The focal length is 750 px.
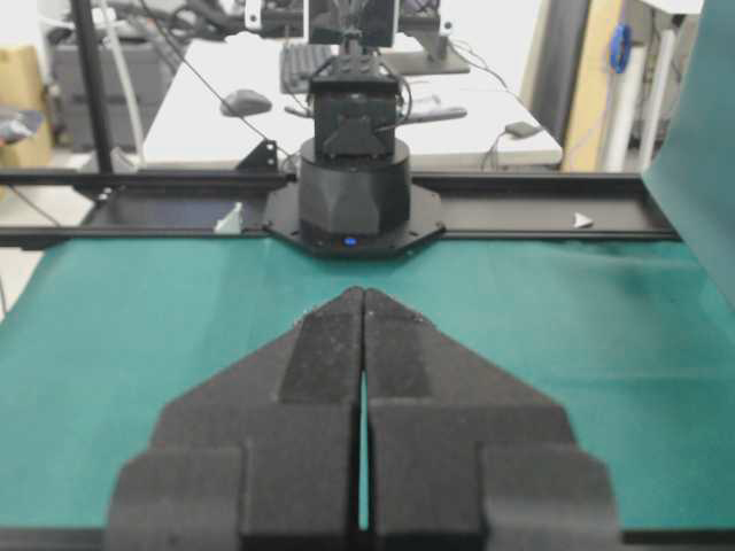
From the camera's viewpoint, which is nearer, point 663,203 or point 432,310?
point 432,310

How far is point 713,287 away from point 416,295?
30.2 cm

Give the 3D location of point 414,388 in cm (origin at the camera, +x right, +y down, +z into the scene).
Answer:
(0.7, 1.4, 10.1)

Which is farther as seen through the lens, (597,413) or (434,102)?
(434,102)

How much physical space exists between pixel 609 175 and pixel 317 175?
0.42 metres

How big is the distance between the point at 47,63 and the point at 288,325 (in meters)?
3.09

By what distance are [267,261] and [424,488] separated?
0.70 metres

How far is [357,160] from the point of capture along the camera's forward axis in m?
0.78

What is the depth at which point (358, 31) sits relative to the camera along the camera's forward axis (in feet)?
2.26

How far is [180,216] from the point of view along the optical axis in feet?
2.84

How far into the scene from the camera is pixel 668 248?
2.681ft

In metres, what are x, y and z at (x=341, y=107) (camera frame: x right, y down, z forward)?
(-0.021, -0.177, 0.736)

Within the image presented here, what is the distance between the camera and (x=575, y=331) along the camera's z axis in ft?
2.21

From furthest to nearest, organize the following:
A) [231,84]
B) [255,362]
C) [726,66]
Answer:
1. [231,84]
2. [726,66]
3. [255,362]

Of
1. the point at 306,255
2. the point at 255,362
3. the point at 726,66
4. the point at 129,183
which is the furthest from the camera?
the point at 129,183

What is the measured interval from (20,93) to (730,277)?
3122mm

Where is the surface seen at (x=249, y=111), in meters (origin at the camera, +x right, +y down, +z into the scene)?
(-0.194, -0.299, 1.279)

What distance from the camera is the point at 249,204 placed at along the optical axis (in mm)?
897

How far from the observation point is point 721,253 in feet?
2.30

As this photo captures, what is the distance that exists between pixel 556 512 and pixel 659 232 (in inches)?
32.62

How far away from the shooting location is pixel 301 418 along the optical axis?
91 mm

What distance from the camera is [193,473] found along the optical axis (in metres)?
0.08

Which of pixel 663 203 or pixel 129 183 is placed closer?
pixel 663 203
